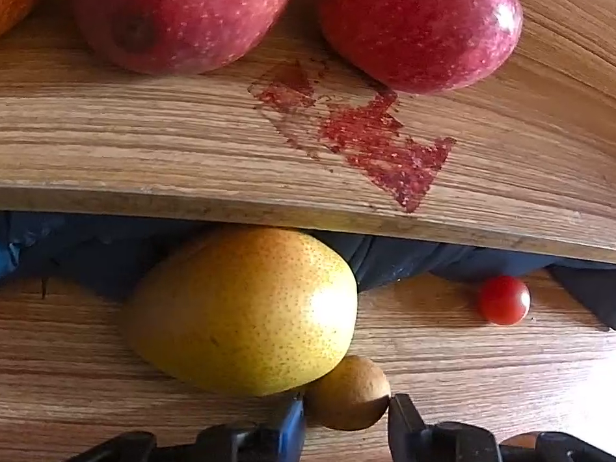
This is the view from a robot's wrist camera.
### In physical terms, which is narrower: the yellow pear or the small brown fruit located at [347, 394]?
the small brown fruit

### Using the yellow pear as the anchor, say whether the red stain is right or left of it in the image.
right

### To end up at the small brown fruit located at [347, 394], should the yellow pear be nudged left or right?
right

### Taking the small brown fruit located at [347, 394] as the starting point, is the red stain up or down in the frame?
up

